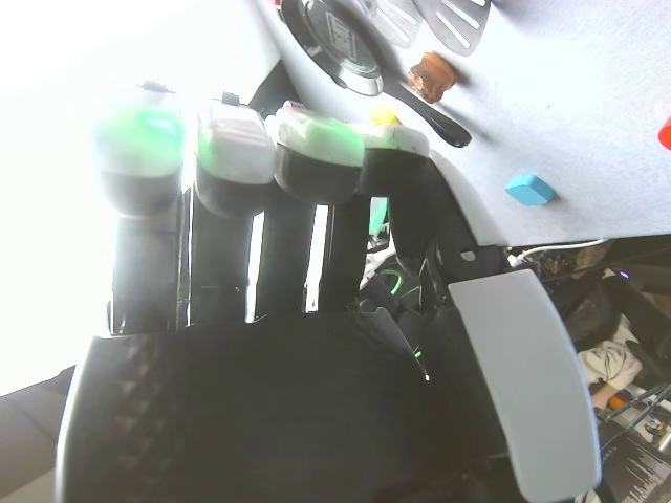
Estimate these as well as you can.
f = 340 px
From the viewpoint of this photo, the surface at 621,160 is 0.293 meters away.
Seen from the camera, the surface at 631,81 lies at a depth of 0.219 meters.
The photo places the surface at 552,152 at a depth of 0.348 meters.
Of the surface at 492,31 and the surface at 562,236, the camera is closer to the surface at 492,31.
The surface at 354,72 lies at roughly 0.442 meters from the camera.
